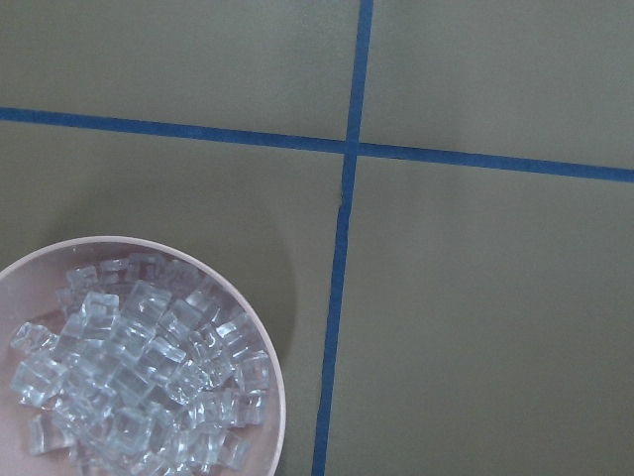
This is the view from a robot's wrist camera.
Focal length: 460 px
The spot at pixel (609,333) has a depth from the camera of 36 cm.
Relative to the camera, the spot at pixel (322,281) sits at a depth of 36 cm.
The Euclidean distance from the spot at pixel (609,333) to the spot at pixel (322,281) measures 23 cm.
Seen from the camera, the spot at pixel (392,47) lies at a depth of 35 cm.
